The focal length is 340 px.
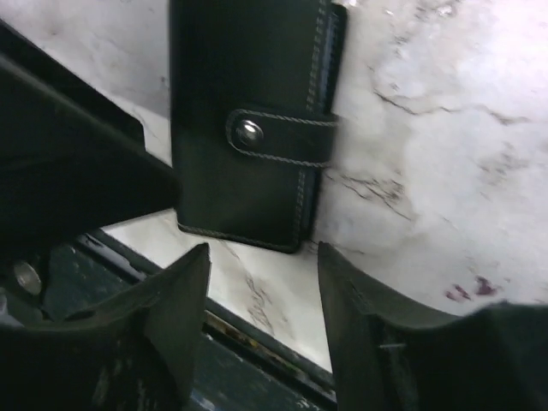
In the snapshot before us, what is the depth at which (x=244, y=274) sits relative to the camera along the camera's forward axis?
0.637ft

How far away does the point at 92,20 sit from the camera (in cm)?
17.5

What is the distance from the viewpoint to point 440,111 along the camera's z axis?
0.424ft

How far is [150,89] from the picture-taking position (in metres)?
0.176

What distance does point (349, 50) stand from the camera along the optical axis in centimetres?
13.4

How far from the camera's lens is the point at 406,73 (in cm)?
12.9

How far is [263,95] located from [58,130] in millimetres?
74

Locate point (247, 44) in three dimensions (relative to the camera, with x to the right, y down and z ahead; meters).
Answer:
(-0.011, -0.061, 0.126)

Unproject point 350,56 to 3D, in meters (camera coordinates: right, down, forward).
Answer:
(0.030, -0.061, 0.135)

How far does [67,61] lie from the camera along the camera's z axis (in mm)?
191

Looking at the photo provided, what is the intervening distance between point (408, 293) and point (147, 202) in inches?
4.91

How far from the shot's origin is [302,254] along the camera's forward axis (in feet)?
0.574

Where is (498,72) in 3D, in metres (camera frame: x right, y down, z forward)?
(0.079, -0.048, 0.118)

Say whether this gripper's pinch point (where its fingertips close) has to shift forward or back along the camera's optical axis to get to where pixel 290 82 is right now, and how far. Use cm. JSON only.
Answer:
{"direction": "back", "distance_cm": 2.2}

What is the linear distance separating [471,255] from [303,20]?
0.117 metres

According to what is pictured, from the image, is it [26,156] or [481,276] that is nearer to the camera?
[26,156]

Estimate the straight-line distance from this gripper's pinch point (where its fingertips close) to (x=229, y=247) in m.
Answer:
0.048

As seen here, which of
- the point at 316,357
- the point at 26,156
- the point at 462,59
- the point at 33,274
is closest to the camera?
the point at 26,156

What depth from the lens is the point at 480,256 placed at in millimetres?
142

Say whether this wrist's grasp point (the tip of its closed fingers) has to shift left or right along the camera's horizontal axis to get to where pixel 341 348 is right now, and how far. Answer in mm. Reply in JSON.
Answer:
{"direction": "right", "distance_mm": 26}

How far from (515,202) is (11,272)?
1.166 ft

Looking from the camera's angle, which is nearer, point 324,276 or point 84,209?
point 84,209

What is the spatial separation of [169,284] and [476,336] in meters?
0.081

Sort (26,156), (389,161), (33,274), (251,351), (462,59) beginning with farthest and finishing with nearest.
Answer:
(33,274) → (251,351) → (389,161) → (462,59) → (26,156)

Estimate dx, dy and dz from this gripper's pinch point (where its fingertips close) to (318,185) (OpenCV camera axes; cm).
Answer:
(2.5, -3.0, 0.5)

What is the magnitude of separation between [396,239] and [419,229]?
0.45 inches

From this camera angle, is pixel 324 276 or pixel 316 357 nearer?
pixel 324 276
